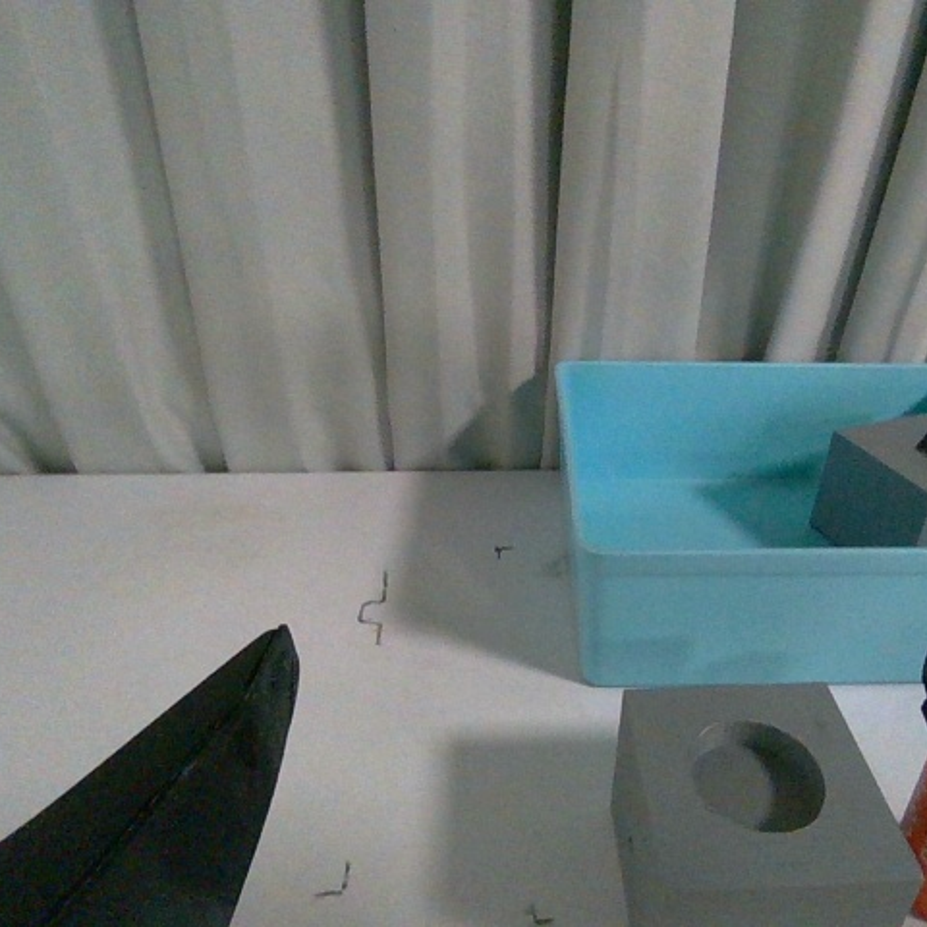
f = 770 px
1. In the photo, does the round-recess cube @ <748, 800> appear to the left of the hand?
nope
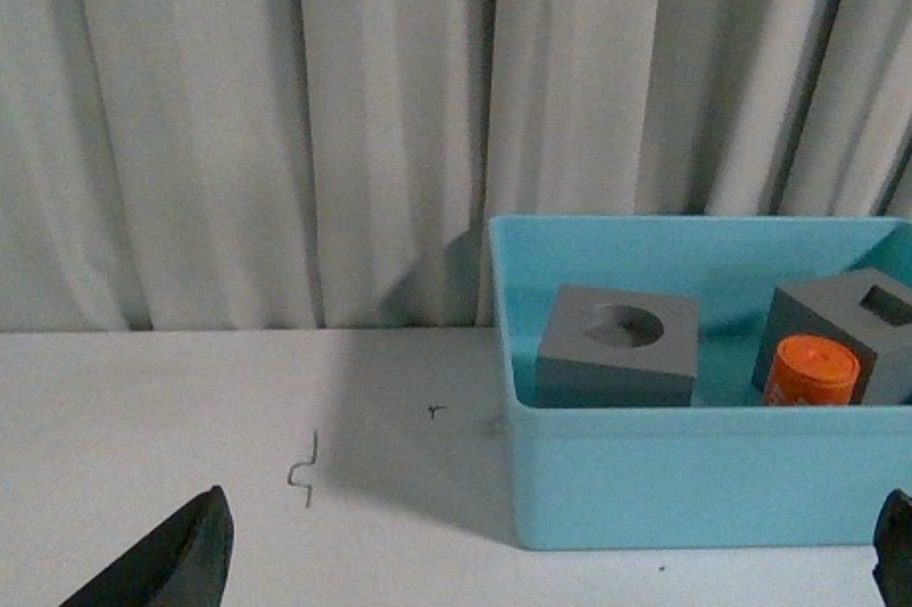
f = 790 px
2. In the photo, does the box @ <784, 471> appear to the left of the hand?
nope
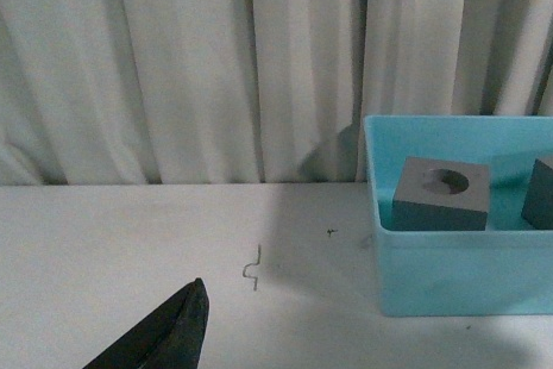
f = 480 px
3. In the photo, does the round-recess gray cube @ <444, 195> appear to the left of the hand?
nope
